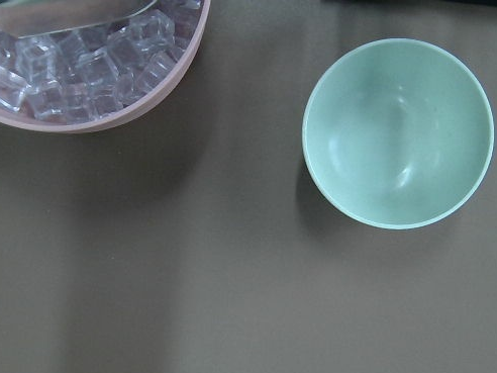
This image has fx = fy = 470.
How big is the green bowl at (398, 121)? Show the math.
True size ≈ 13.6 cm
Edge pixels: (330, 201), (465, 67)
Size in the image = √((465 - 330)² + (201 - 67)²) = 190 px
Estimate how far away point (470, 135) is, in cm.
35.0
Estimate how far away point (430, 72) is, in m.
0.351
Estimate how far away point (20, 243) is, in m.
0.390
